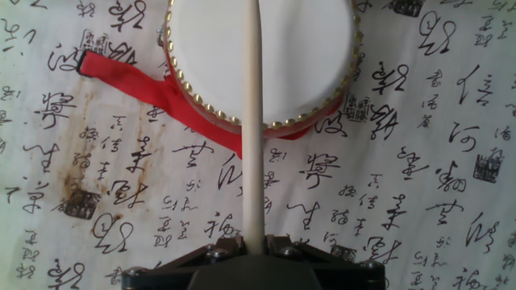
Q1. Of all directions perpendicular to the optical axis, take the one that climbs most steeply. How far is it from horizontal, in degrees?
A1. Approximately 3 deg.

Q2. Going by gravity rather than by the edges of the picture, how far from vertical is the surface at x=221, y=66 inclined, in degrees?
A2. Approximately 84 deg.

